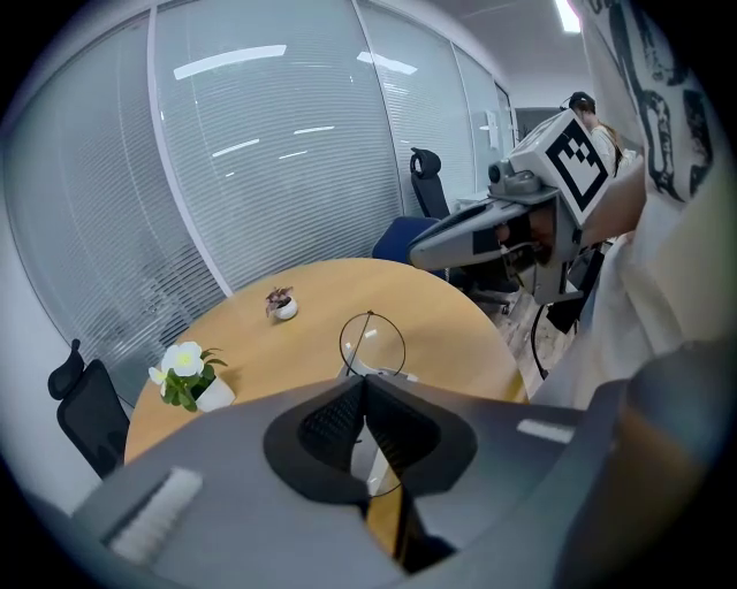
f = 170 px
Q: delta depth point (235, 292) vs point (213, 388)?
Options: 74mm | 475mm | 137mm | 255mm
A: 475mm
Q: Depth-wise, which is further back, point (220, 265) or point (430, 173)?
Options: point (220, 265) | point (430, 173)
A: point (430, 173)
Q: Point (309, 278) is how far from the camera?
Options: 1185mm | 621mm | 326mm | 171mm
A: 621mm
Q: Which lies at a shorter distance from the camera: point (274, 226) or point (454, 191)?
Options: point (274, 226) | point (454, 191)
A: point (274, 226)
